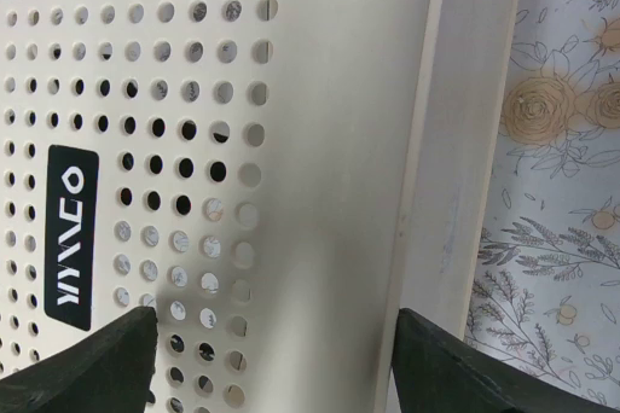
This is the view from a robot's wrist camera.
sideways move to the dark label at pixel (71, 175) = left: 6.3 centimetres
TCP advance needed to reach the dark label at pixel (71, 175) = 4.2 centimetres
